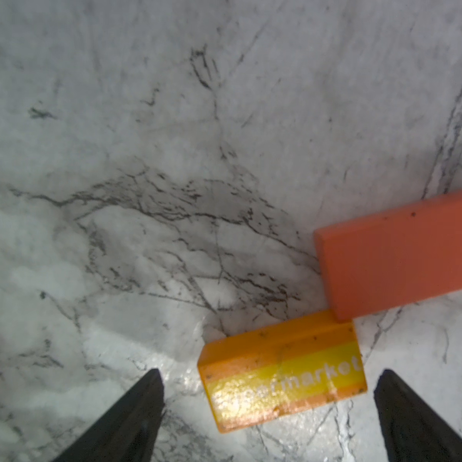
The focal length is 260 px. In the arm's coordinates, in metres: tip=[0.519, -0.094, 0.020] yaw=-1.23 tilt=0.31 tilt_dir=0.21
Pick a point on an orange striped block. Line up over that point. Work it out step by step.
Orange striped block: at (282, 384)
Where the gripper would land: (267, 386)
Offset right in the picture ≈ 0.006 m
Offset up in the picture ≈ 0.001 m
Picture right, in the arm's axes = (cos(yaw), sin(yaw)) = (cos(-1.23), sin(-1.23)) = (0.334, -0.942)
Picture up, in the arm's axes = (-sin(yaw), cos(yaw)) = (0.942, 0.334)
Move = offset right × picture right + offset up × picture up = 0.006 × (0.334, -0.942) + 0.001 × (0.942, 0.334) = (0.003, -0.005) m
Target = tip + move = (0.519, -0.094) + (0.003, -0.005) = (0.522, -0.099) m
Distance to move = √(0.003² + (-0.005)²) = 0.006 m
Lined up before moving (within 0.02 m)? 0.006 < 0.02, so yes
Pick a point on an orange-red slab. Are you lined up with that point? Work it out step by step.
Orange-red slab: at (409, 254)
Where the gripper would land: (267, 386)
Offset right in the picture ≈ 0.047 m
Offset up in the picture ≈ 0.046 m
Picture right, in the arm's axes = (cos(yaw), sin(yaw)) = (cos(-1.23), sin(-1.23)) = (0.334, -0.942)
Picture up, in the arm's axes = (-sin(yaw), cos(yaw)) = (0.942, 0.334)
Move = offset right × picture right + offset up × picture up = 0.047 × (0.334, -0.942) + 0.046 × (0.942, 0.334) = (0.059, -0.029) m
Target = tip + move = (0.519, -0.094) + (0.059, -0.029) = (0.578, -0.123) m
Distance to move = √(0.059² + (-0.029)²) = 0.066 m
Lined up (within 0.02 m)? 0.066 ≥ 0.02, so no
